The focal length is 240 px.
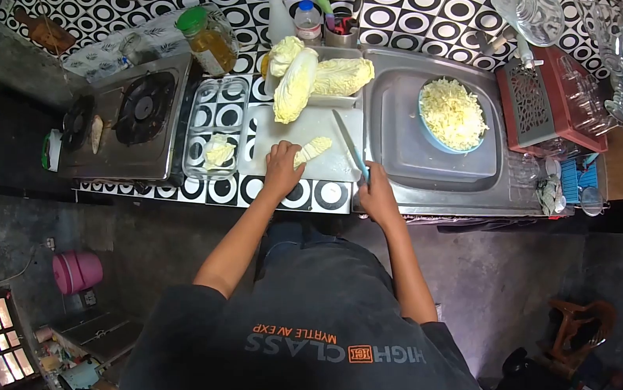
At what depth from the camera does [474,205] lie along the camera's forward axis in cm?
59.5

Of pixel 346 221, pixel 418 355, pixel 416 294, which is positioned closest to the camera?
pixel 418 355

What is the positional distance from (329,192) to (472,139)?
1.302 ft

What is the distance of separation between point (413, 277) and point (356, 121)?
1.351 feet

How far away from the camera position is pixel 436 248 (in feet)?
4.582

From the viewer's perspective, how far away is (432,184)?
704mm

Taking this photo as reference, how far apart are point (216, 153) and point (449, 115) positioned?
0.594 metres

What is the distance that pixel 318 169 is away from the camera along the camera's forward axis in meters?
0.621

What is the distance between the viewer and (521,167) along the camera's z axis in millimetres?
600

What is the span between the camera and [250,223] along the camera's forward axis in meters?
0.462

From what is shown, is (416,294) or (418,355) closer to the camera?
(418,355)

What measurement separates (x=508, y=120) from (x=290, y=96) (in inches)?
27.46

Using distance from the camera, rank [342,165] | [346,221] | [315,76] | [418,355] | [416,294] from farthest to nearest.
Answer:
[346,221]
[342,165]
[315,76]
[416,294]
[418,355]

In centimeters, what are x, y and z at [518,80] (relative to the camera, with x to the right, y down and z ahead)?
(65.6, -35.9, 48.8)

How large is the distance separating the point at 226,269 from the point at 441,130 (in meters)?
0.539

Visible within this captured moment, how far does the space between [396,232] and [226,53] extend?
68.3cm

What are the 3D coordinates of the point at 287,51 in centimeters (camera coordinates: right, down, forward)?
(-5.9, -33.2, 49.0)

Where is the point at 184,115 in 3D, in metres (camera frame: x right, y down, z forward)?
(-0.374, -0.228, 0.612)

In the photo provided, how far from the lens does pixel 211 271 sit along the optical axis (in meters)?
0.370

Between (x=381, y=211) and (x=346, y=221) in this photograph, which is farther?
(x=346, y=221)

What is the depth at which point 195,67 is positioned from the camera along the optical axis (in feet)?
2.150

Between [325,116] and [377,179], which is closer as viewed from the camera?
[377,179]

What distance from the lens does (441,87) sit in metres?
0.479
